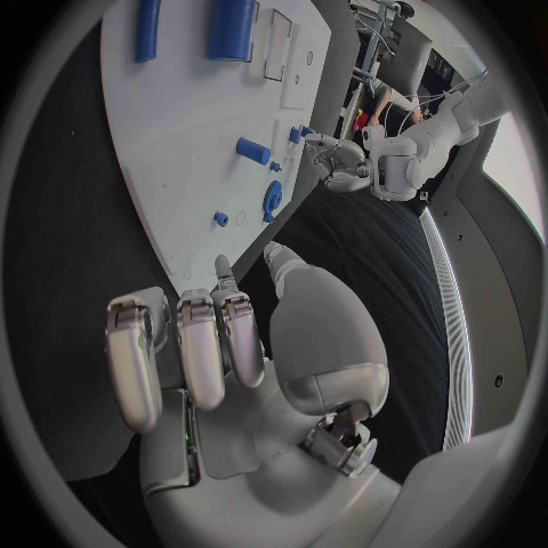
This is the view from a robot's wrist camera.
In the real scene, the surface at (152, 137) and the surface at (188, 154) are separated by 36 mm, point to point.
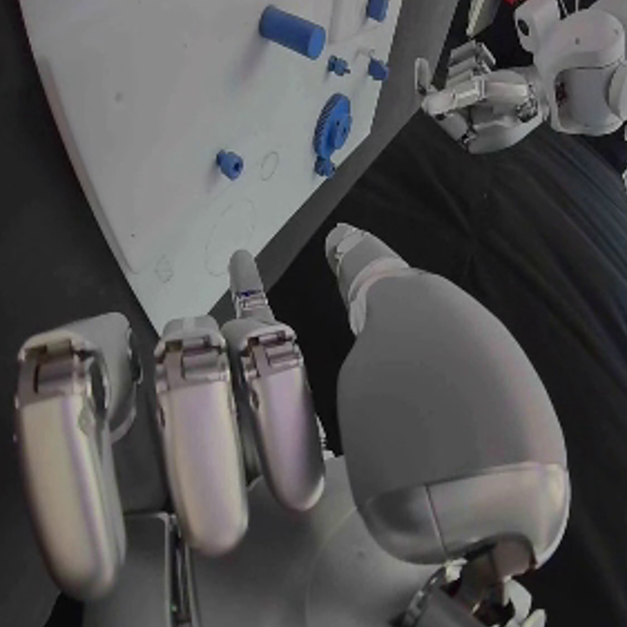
In the real scene, the surface at (215, 168) and the surface at (168, 47) are separated by 72 mm, point to point.
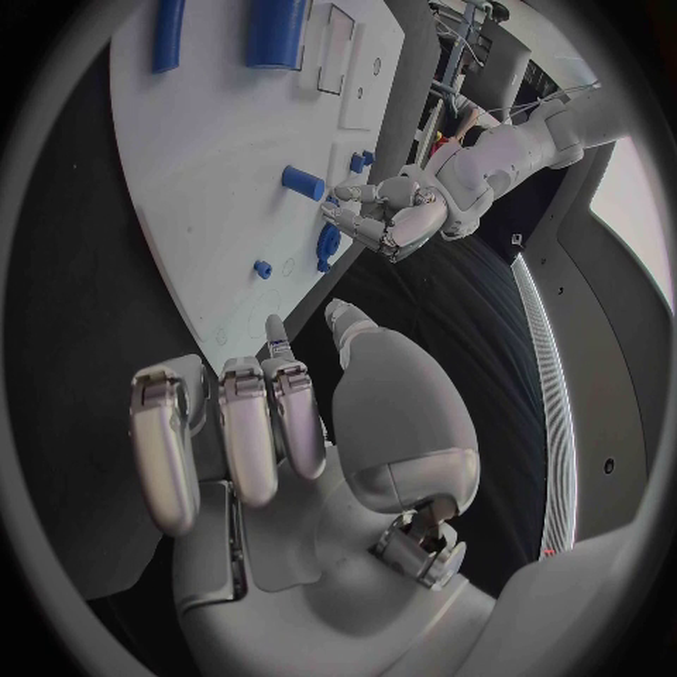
In the real scene, the surface at (182, 302) and the surface at (310, 258) are separated by 210 mm, point to point.
